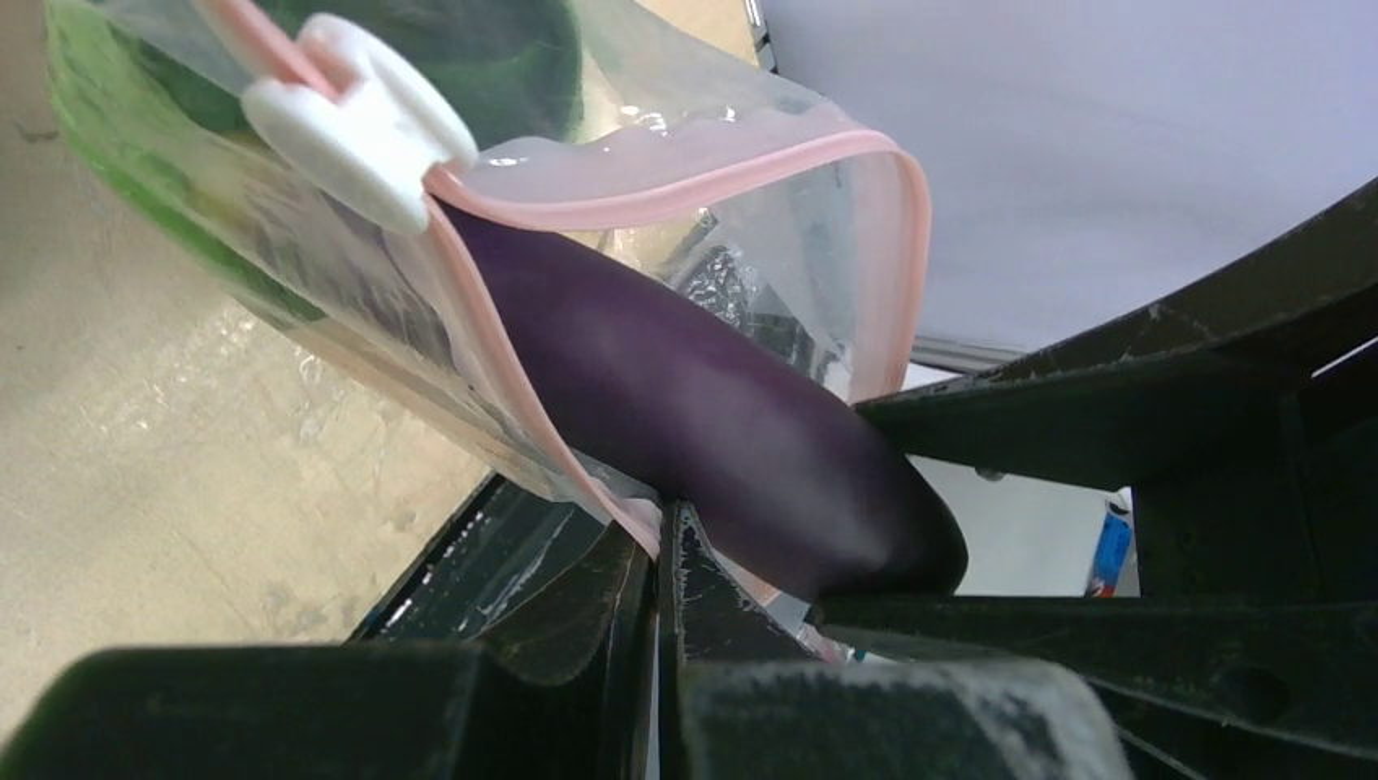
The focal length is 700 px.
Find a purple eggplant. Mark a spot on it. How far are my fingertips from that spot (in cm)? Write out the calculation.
Where the fingertips would meet: at (663, 509), depth ≈ 14.8 cm
Purple eggplant: at (671, 398), depth ≈ 13.7 cm
Forward = object depth - fingertip depth = 13.7 - 14.8 = -1.1 cm
Right of the fingertips ≈ 0.2 cm
Down from the fingertips ≈ -2.3 cm
Distance = √(forward² + right² + down²) = √((-1.1)² + 0.2² + (-2.3)²) = 2.6 cm
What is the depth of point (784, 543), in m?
0.149
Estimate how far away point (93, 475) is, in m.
0.278
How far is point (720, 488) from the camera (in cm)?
14.2
